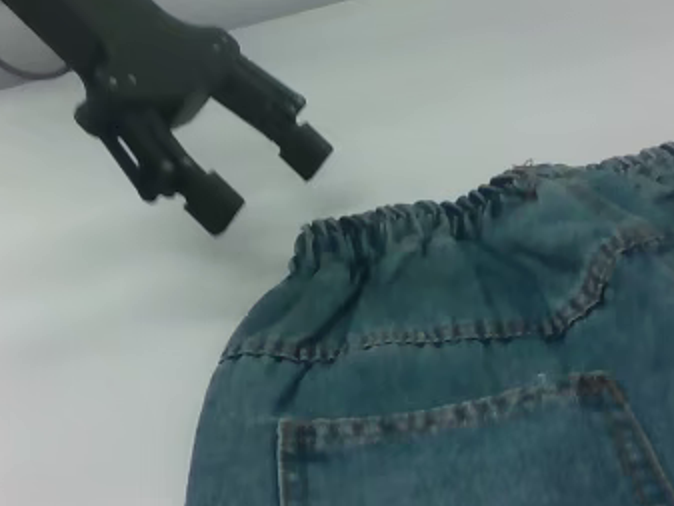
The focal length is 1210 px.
Give the 3D distance separating the point at (439, 7) and the waist at pixel (489, 211). Reply in plain English.
Answer:
Going straight from the point at (439, 7) to the waist at pixel (489, 211) covers 12.0 inches.
What depth does the camera see the waist at pixel (489, 211) at? Reply in plain English.
Answer:
The range from the camera to the waist at pixel (489, 211) is 20.6 inches.
Using depth, how far is the point at (331, 27) from the point at (495, 333)? Reply in plain English.
Answer:
Measured point to point, the point at (331, 27) and the point at (495, 333) are 15.4 inches apart.
Compute the depth of the point at (495, 333) in camera coordinates. Reply in plain English.
Answer:
Measured from the camera, the point at (495, 333) is 18.2 inches away.
Find the depth of the point at (331, 27). Reply in plain English.
Answer:
The camera is separated from the point at (331, 27) by 31.6 inches.
Between the point at (439, 7) and the point at (249, 429), which is further from where the shot was taken? Reply in plain English.
Answer:
Ranking the point at (249, 429) and the point at (439, 7) by depth, the farther comes out as the point at (439, 7).
Estimate depth: the point at (559, 17). Reply in plain English.
Answer:
Judging by eye, the point at (559, 17) is 29.1 inches from the camera.
